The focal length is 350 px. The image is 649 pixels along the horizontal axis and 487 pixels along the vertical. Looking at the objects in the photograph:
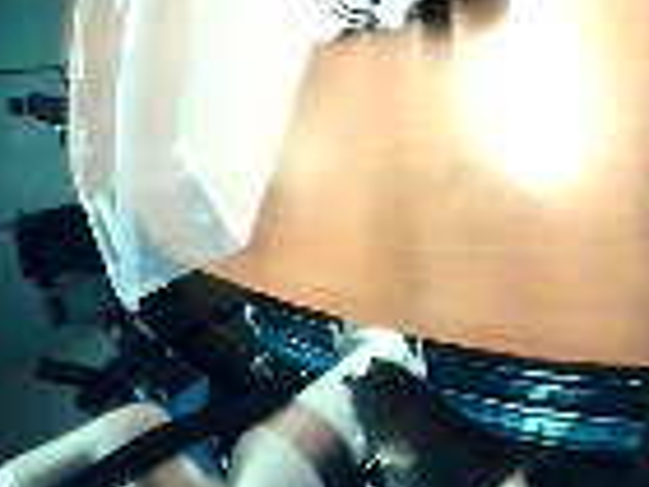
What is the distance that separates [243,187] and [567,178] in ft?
1.100

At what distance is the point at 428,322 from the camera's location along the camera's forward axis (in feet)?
1.059

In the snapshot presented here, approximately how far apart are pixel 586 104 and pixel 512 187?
8.0cm

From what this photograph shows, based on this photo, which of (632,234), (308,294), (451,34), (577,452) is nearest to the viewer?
(632,234)

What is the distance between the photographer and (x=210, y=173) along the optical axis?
35.3 cm

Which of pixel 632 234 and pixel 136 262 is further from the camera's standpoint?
pixel 136 262

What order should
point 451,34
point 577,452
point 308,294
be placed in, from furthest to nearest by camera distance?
point 308,294 → point 577,452 → point 451,34

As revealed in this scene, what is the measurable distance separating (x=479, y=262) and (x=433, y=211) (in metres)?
0.057

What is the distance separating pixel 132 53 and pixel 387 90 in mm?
198

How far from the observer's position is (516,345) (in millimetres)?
263

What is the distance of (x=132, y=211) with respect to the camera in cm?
30.6

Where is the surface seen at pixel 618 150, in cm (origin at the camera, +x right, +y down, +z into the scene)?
(18.1, -5.1, 16.0)

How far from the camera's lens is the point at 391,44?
25.3 centimetres

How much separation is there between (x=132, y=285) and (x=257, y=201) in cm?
17.5

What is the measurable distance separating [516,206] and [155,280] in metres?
0.382

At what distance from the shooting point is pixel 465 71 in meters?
0.216

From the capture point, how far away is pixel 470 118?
227 mm

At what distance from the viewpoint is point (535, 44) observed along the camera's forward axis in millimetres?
173

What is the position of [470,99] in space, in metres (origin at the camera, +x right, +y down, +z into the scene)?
(0.103, -0.103, 0.222)

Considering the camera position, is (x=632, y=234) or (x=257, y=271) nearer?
(x=632, y=234)

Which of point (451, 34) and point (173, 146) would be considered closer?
point (451, 34)

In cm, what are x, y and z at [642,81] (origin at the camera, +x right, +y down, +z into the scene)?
(18.7, -9.0, 13.4)

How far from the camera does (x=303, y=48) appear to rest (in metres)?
0.312
